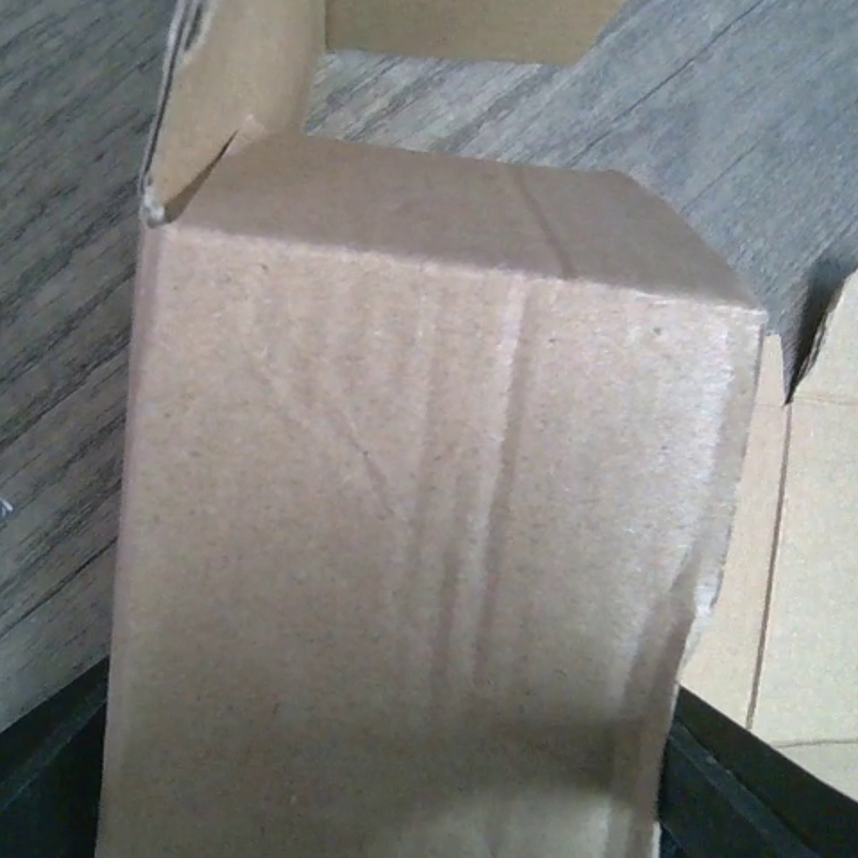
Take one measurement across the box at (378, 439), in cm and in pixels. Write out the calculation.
Physical span ≈ 5.7 cm
Opposite edges: (127, 423), (740, 464)
Span in pixels = √((740 - 127)² + (464 - 423)²) = 614 px
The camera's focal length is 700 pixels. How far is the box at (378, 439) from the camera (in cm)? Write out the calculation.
Depth = focal length · physical span / span in pixels = 700 · 5.7 / 614 = 6.5 cm
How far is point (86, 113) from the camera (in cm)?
15.0
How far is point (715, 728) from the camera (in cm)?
6.8
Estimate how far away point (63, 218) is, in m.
0.150
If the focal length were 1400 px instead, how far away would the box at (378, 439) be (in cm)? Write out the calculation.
Depth = focal length · physical span / span in pixels = 1400 · 5.7 / 614 = 13.0 cm
